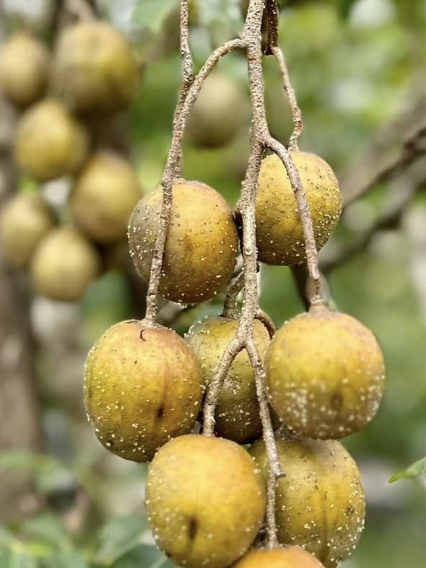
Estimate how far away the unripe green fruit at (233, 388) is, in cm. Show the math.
Edge pixels: (233, 317), (233, 441)
Physical span: about 6.1 cm
Span in the image = 441 - 317 = 124 px
Focal length: about 1190 px
Depth = focal length * physical span / span in the image = 1190 * 6.1 / 124 = 58.5 cm
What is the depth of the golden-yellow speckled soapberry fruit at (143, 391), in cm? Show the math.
Edge pixels: (143, 320), (143, 462)
Physical span: about 6.7 cm
Span in the image = 462 - 320 = 142 px
Depth = focal length * physical span / span in the image = 1190 * 6.7 / 142 = 56.1 cm
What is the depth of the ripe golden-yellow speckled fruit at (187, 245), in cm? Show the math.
Edge pixels: (183, 179), (183, 306)
Physical span: about 6.2 cm
Span in the image = 306 - 179 = 127 px
Depth = focal length * physical span / span in the image = 1190 * 6.2 / 127 = 58.1 cm
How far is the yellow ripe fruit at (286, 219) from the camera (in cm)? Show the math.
Edge pixels: (297, 149), (297, 266)
Physical span: about 5.8 cm
Span in the image = 266 - 149 = 117 px
Depth = focal length * physical span / span in the image = 1190 * 5.8 / 117 = 59.0 cm
